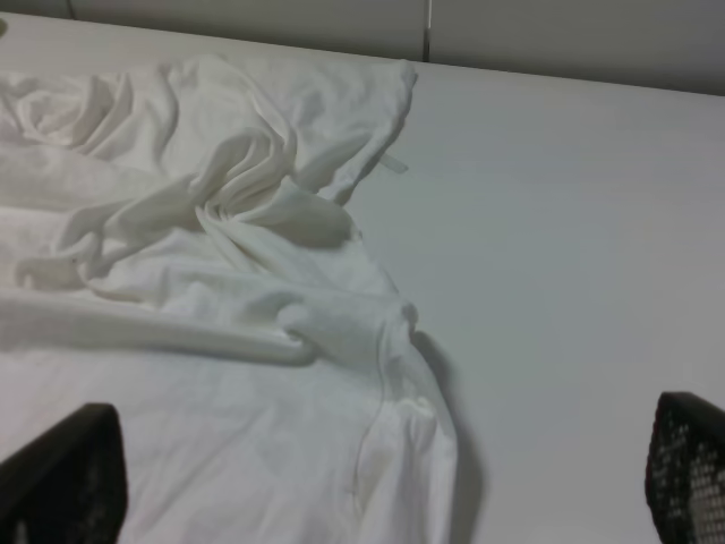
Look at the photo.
- Find how much deeper the point at (264, 110) is than the point at (324, 503) in this image. Round it.
- about 26 cm
- Need depth of the point at (219, 129) from the camera. Round it.
- about 56 cm
- How far away does the point at (286, 141) sit from the point where this was shot? Round it.
- about 55 cm
- Determine the additional camera distance of the point at (173, 263) over the point at (361, 452). Round it.
- about 10 cm
